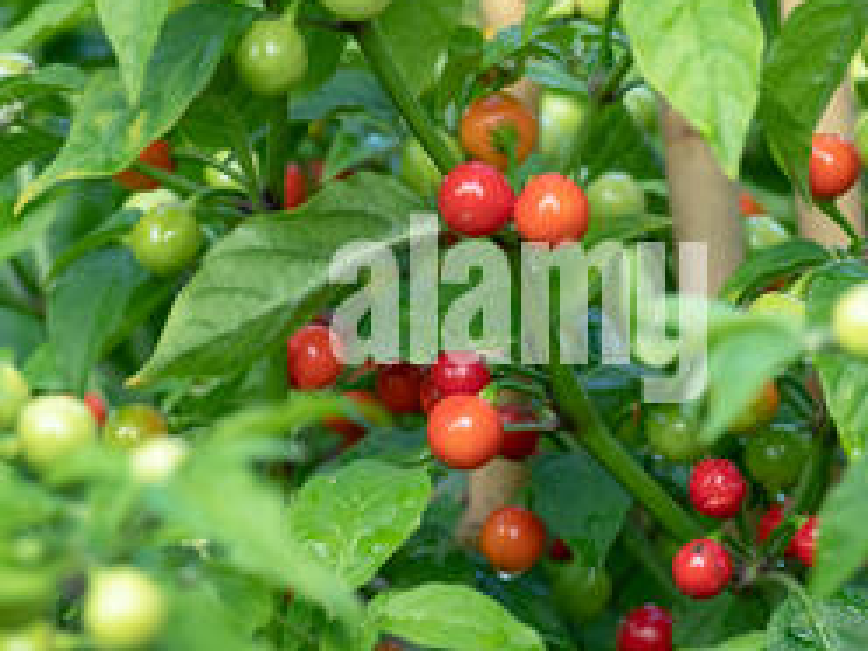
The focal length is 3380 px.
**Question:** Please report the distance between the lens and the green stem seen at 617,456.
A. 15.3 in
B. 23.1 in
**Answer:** B.

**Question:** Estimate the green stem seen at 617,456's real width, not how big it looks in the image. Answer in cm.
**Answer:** 0.5 cm

